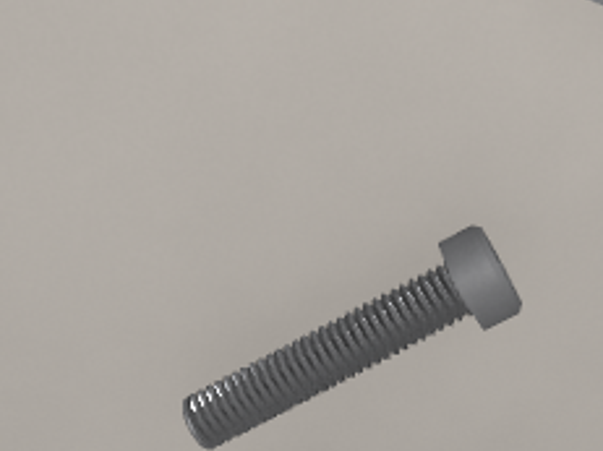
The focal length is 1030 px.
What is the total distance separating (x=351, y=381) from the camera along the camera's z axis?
0.582ft

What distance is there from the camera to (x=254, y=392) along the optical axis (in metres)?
0.163

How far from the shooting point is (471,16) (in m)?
0.146

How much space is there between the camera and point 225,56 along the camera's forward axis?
0.146m

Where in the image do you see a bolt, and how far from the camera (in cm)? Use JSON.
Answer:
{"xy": [358, 340], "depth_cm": 15.9}

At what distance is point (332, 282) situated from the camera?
167 millimetres

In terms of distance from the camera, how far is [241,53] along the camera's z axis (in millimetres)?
146

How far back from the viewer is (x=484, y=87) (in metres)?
0.152
